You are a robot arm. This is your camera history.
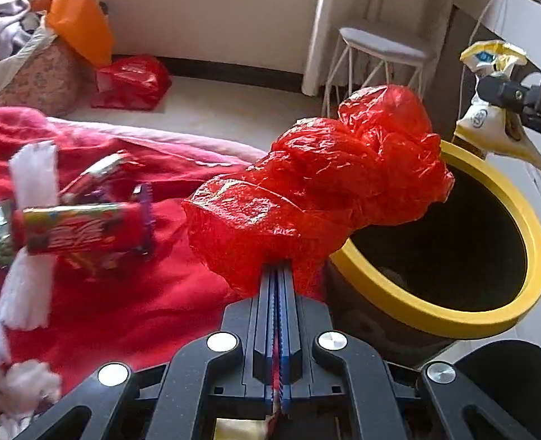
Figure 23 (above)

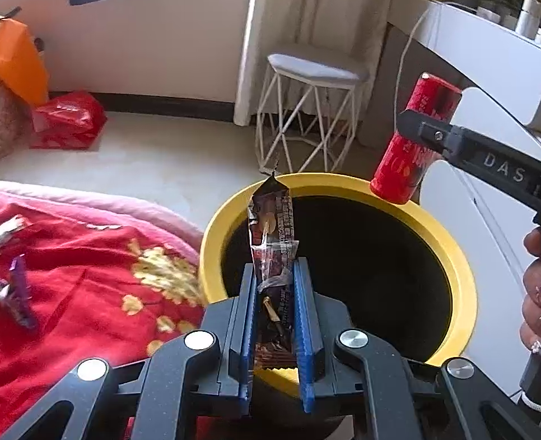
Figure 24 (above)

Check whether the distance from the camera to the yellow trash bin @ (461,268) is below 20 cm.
no

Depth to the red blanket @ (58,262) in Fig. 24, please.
Its depth is about 27.9 cm.

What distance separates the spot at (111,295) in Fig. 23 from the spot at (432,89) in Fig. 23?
Just about 148.5 cm.

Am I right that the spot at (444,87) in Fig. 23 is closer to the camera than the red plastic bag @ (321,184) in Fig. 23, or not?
no

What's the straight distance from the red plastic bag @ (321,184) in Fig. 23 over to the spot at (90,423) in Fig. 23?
Just about 10.7 cm.

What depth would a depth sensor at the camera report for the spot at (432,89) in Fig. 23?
It's roughly 130.5 cm from the lens.

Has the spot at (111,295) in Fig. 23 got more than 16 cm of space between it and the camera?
yes

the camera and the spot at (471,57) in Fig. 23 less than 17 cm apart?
no

